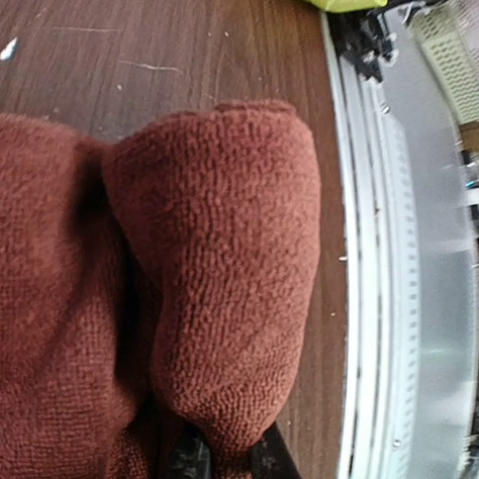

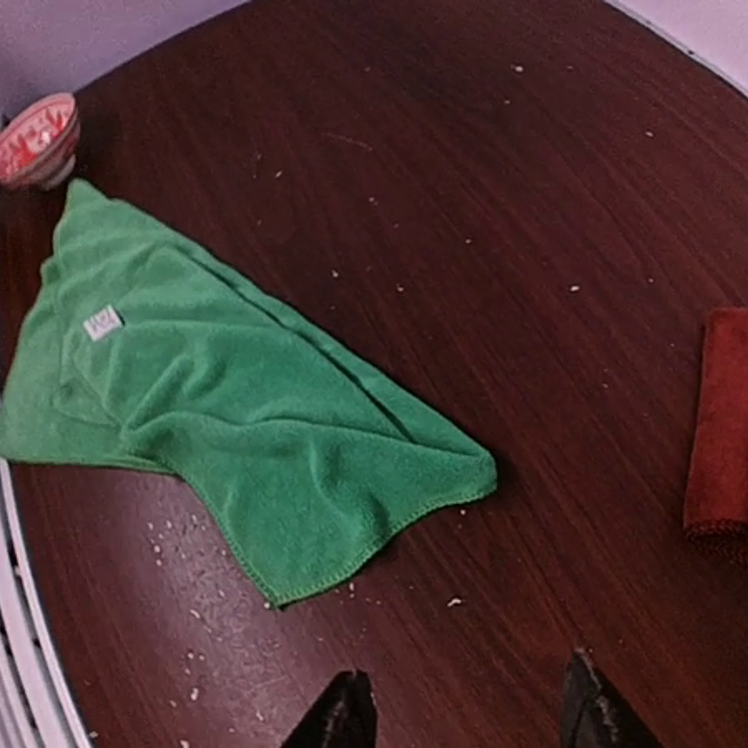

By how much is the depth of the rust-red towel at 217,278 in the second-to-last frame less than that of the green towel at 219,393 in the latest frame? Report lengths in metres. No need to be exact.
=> 0.25
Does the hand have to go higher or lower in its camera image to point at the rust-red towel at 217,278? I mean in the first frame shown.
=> up
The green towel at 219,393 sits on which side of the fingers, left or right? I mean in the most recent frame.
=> left
